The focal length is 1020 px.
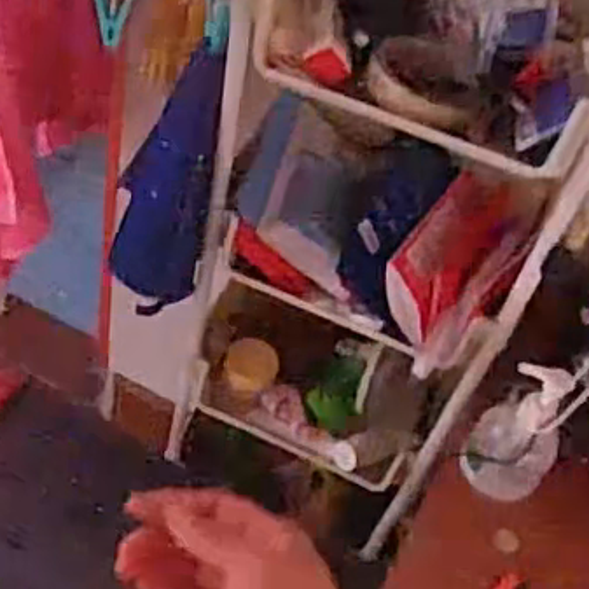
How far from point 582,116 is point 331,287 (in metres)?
0.284

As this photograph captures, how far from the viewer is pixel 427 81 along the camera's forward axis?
0.806 meters

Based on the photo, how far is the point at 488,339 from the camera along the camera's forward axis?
92.1cm

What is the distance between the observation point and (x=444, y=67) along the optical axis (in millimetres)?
796

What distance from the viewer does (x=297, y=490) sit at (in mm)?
1337

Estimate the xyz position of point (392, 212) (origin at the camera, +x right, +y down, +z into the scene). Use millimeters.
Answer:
(87, -73, 953)

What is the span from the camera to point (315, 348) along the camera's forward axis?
1.173m

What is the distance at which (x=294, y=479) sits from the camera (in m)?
1.336

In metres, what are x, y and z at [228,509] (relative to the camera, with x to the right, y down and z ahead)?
(-0.035, 0.113, 0.529)

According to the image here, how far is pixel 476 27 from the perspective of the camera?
79.1 cm

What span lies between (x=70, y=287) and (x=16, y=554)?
71.0cm

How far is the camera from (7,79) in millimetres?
943

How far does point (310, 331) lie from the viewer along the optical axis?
1.174 meters

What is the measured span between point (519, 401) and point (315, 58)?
0.321 m

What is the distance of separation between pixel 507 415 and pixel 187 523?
42.7cm

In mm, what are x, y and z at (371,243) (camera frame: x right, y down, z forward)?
(67, -44, 928)

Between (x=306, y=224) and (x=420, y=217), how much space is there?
4.05 inches
